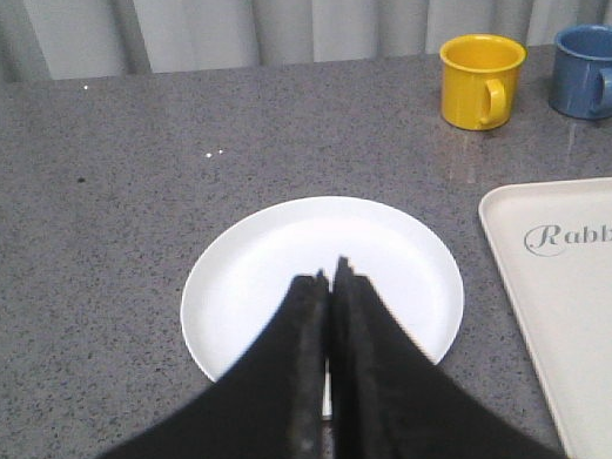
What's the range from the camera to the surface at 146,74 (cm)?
Approximately 70cm.
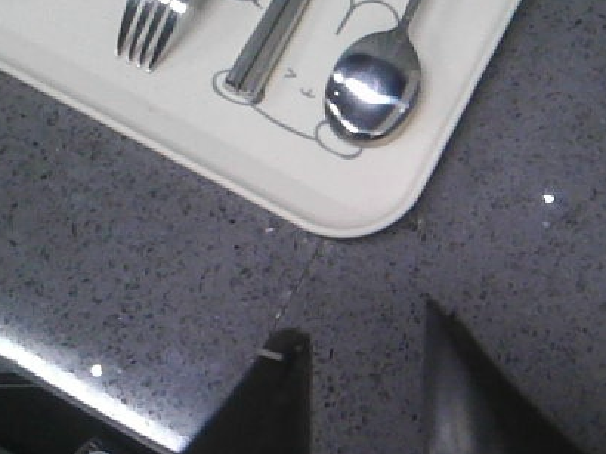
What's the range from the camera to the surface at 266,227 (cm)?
Approximately 28cm.
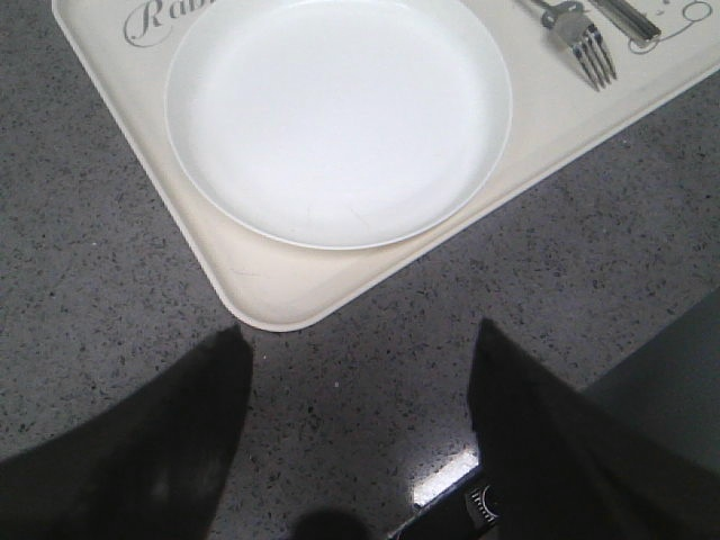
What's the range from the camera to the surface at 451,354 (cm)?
Approximately 26cm.
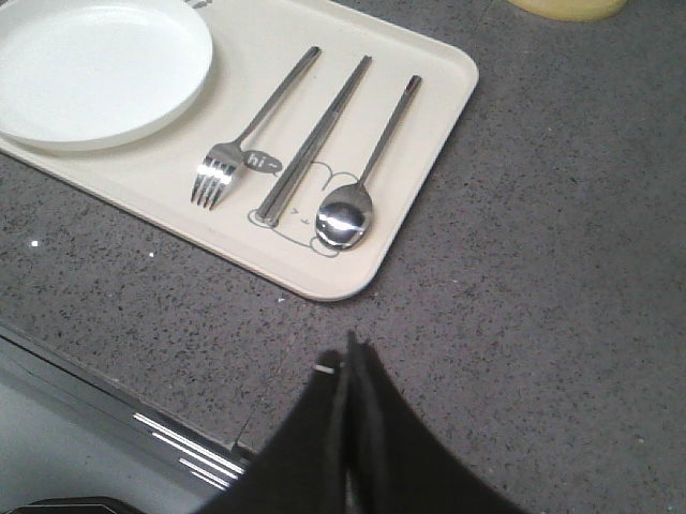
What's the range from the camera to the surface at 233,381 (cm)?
Approximately 30cm.
